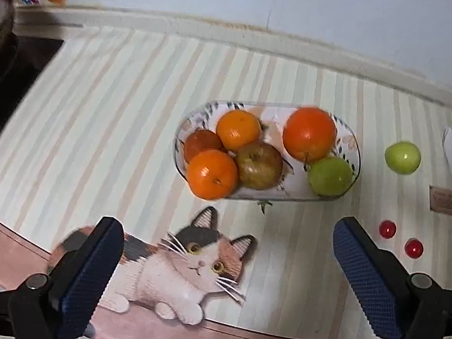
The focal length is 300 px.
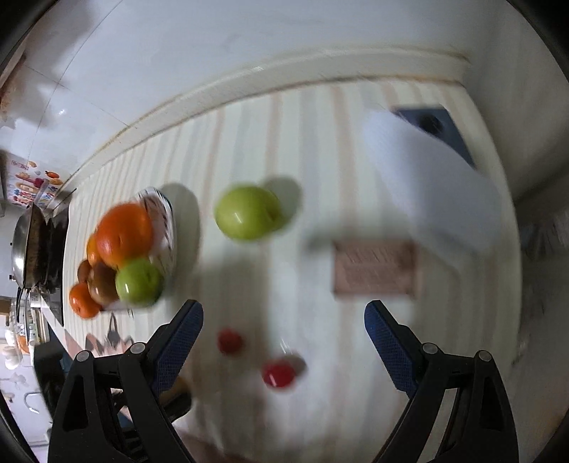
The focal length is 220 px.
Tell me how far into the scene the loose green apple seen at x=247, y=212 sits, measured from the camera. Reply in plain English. The depth is 6.7 inches.
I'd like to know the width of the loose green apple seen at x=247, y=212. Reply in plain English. My estimate is 2.2 inches.
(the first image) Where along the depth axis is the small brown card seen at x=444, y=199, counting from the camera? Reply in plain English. Its depth is about 16.0 inches.
